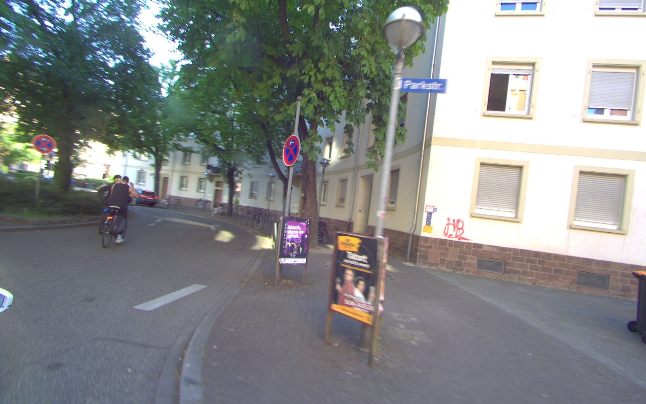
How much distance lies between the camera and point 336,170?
21.7 m

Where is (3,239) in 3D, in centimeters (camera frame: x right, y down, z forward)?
(-731, 62, 757)

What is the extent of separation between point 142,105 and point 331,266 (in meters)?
15.2

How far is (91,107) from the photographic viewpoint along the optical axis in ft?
50.5

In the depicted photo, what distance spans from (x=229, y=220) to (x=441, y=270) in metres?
18.6

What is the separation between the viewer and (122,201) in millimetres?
8151

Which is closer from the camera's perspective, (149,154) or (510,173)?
(510,173)

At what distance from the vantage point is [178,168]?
133 ft

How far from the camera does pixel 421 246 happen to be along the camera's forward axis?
34.4 ft

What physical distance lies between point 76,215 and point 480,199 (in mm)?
14182

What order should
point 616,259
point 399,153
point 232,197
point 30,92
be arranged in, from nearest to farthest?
point 616,259 < point 399,153 < point 30,92 < point 232,197

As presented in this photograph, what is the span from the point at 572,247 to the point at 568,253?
0.68ft

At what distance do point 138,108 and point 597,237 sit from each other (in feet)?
63.8

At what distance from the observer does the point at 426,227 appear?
1055 cm

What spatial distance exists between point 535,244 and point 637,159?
3.50m

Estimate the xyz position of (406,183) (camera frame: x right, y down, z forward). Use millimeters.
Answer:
(3078, -989, 12473)

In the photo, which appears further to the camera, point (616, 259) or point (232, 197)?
point (232, 197)

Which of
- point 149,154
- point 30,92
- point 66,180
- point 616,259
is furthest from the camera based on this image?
point 149,154

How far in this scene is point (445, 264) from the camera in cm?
1030

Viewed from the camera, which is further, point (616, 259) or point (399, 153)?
point (399, 153)

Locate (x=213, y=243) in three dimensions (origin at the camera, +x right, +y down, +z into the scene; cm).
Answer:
(-369, 105, 1105)

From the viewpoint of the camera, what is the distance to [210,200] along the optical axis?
124 feet

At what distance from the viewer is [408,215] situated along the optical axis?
12.0 metres
